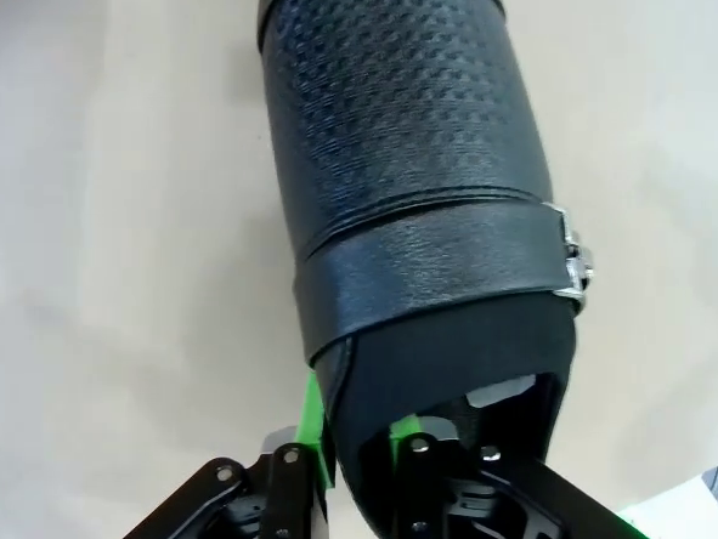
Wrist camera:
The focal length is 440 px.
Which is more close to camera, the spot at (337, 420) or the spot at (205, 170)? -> the spot at (337, 420)
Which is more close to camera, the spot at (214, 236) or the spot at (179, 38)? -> the spot at (179, 38)
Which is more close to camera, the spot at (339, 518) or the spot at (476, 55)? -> the spot at (476, 55)
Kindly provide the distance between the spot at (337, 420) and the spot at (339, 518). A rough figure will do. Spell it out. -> one hundred seventy-two millimetres
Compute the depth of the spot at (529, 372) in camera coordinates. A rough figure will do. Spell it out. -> eighty-eight millimetres
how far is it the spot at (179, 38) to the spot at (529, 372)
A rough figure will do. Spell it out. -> one hundred fifty-six millimetres
